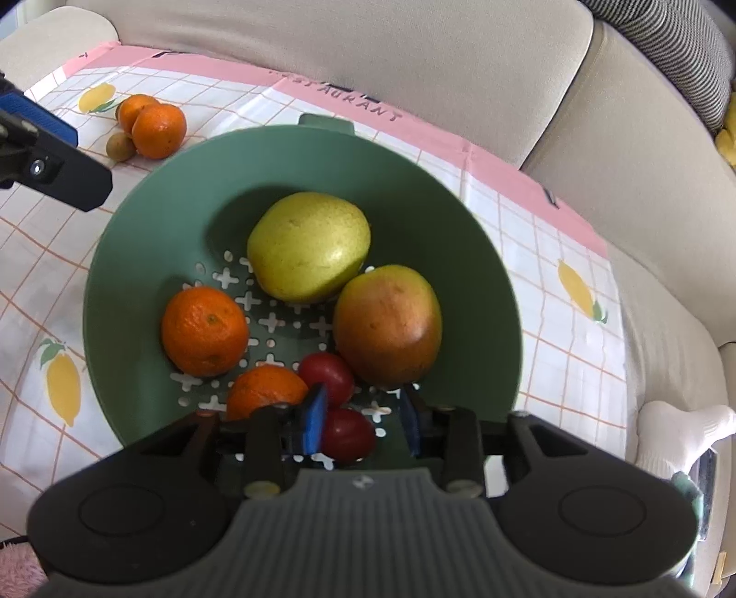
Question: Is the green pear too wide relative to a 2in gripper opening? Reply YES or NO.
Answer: YES

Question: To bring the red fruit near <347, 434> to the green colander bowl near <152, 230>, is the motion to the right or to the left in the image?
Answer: Left

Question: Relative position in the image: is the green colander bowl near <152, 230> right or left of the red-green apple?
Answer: Left

